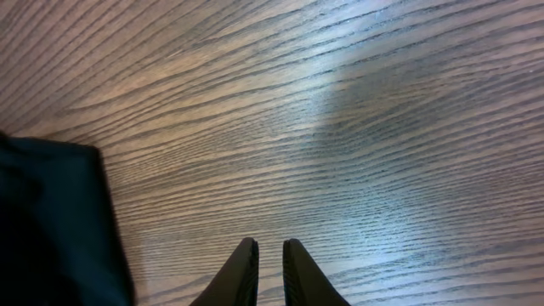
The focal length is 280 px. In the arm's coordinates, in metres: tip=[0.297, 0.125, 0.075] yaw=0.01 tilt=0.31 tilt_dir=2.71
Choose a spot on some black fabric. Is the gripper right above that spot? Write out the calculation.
Black fabric: pixel (63, 263)
Going straight down, the gripper lands at: (307, 169)
Gap right in the picture ≈ -0.205 m
Gap up in the picture ≈ -0.101 m
Picture right, in the arm's axes = (cos(yaw), sin(yaw)) = (cos(0.01), sin(0.01)) = (1.000, 0.010)
Picture up, in the arm's axes = (-sin(yaw), cos(yaw)) = (-0.010, 1.000)
Move = gap right × picture right + gap up × picture up = -0.205 × (1.000, 0.010) + (-0.101) × (-0.010, 1.000) = (-0.204, -0.103) m
Target = tip + move = (0.297, 0.125) + (-0.204, -0.103) = (0.093, 0.022) m
Length of the move = √((-0.204)² + (-0.103)²) = 0.229 m
Lined up (within 0.02 m)? 0.229 ≥ 0.02, so no
